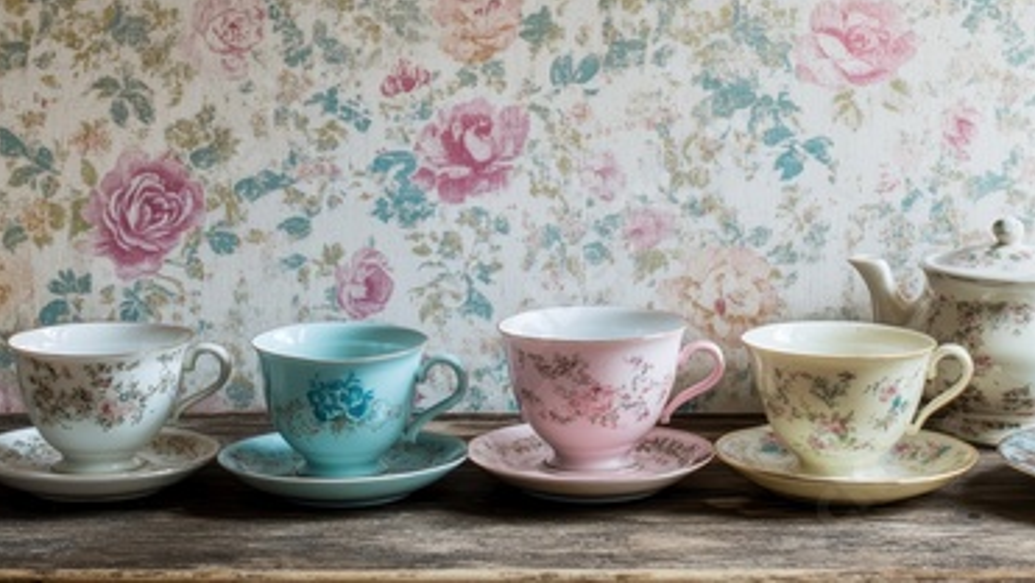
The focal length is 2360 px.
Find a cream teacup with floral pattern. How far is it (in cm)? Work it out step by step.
Location: (849, 389)
Edges: (757, 389), (966, 386)
Size in pixels = sqrt((966 - 757)^2 + (389 - 386)^2) = 209 px
Real size ≈ 11.5 cm
Depth = focal length * real size / size in pixels = 2360 * 11.5 / 209 = 129.9 cm
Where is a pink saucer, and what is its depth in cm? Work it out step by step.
Location: (590, 486)
Edges: (470, 458), (701, 467)
Size in pixels = sqrt((701 - 470)^2 + (467 - 458)^2) = 231 px
Real size ≈ 13.3 cm
Depth = focal length * real size / size in pixels = 2360 * 13.3 / 231 = 135.9 cm
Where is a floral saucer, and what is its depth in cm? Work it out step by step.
Location: (880, 489)
Edges: (718, 456), (972, 467)
Size in pixels = sqrt((972 - 718)^2 + (467 - 456)^2) = 254 px
Real size ≈ 14.3 cm
Depth = focal length * real size / size in pixels = 2360 * 14.3 / 254 = 132.9 cm
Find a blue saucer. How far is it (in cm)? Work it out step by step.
Location: (341, 492)
Edges: (227, 470), (464, 458)
Size in pixels = sqrt((464 - 227)^2 + (470 - 458)^2) = 237 px
Real size ≈ 13.5 cm
Depth = focal length * real size / size in pixels = 2360 * 13.5 / 237 = 134.4 cm
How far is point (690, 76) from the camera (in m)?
1.482
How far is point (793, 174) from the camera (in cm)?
148.9
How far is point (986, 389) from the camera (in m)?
1.398
